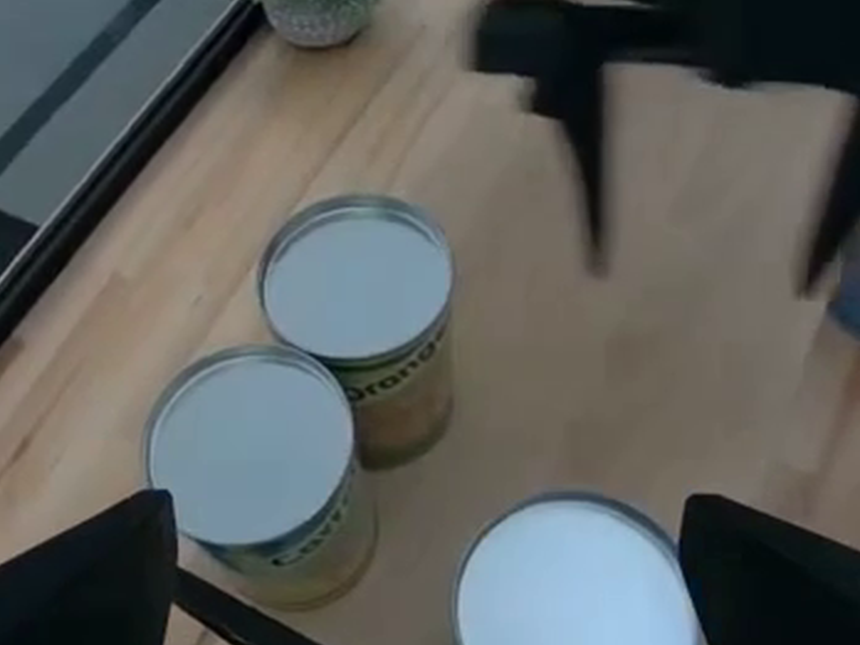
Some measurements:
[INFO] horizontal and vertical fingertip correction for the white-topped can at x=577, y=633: Right: 4.6 cm / down: 7.9 cm.
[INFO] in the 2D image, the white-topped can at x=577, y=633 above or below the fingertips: Below.
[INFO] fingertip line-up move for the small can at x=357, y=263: Left: 1.6 cm / up: 0.4 cm.
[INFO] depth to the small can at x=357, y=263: 27.9 cm.
